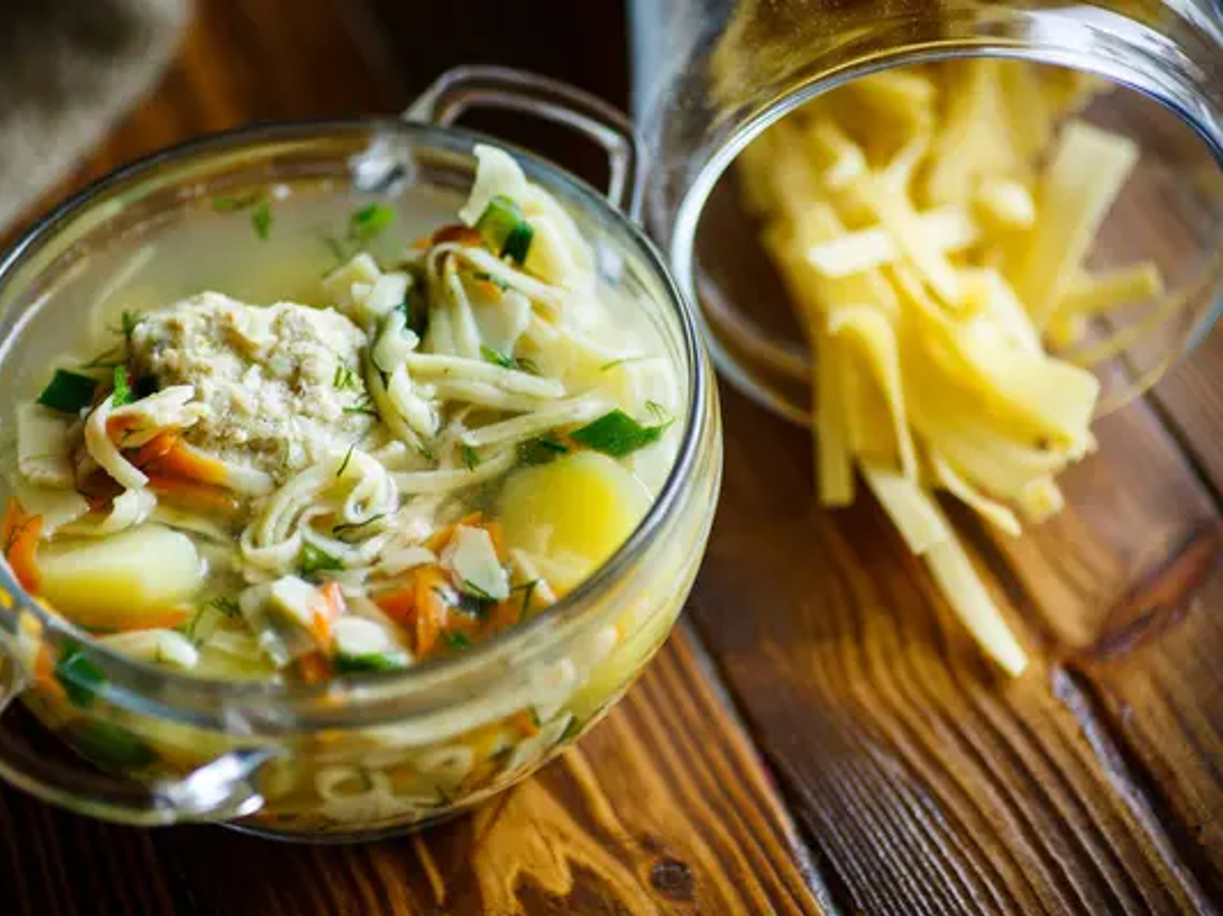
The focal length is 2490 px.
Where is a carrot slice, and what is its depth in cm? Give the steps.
Position in the image: (21, 542)
Opposite edges: (14, 499), (28, 591)
Size in pixels = sqrt((28 - 14)^2 + (591 - 499)^2) = 93 px
Actual size ≈ 1.8 cm
Depth = focal length * actual size / size in pixels = 2490 * 1.8 / 93 = 48.2 cm
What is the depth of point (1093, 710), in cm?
54.6
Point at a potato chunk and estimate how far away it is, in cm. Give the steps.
Position in the image: (120, 577)
Opposite edges: (40, 586), (200, 565)
Size in pixels = sqrt((200 - 40)^2 + (586 - 565)^2) = 161 px
Actual size ≈ 3.1 cm
Depth = focal length * actual size / size in pixels = 2490 * 3.1 / 161 = 47.9 cm
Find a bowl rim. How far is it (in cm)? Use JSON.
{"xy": [347, 689], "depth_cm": 43.9}
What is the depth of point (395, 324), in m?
0.498
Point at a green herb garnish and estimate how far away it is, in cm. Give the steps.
Position in the image: (618, 435)
Opposite edges: (570, 435), (671, 423)
Size in pixels = sqrt((671 - 570)^2 + (435 - 423)^2) = 102 px
Actual size ≈ 2.0 cm
Depth = focal length * actual size / size in pixels = 2490 * 2.0 / 102 = 48.8 cm
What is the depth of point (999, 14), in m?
0.518
